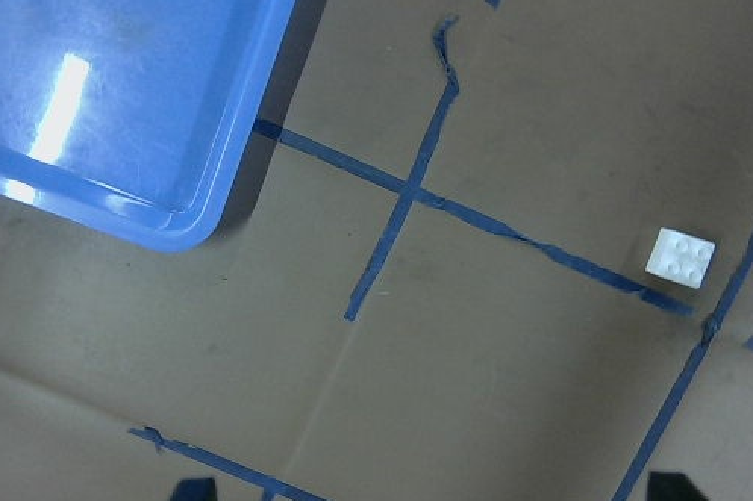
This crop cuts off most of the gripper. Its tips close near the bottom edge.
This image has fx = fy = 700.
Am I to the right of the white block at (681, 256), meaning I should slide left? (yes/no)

No

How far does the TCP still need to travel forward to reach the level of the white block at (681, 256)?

315 millimetres

